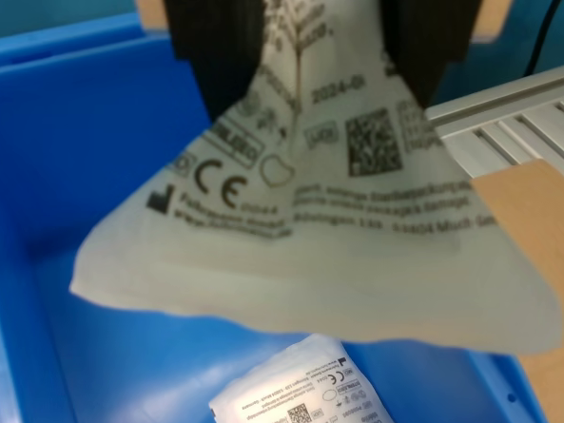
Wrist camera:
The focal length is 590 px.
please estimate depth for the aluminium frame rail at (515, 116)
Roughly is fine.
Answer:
18 inches
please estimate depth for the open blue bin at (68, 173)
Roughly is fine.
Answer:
11 inches
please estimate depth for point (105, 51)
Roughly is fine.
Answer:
9 inches
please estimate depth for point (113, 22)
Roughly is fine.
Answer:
10 inches
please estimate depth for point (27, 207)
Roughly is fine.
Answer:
11 inches
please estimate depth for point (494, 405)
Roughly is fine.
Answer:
7 inches
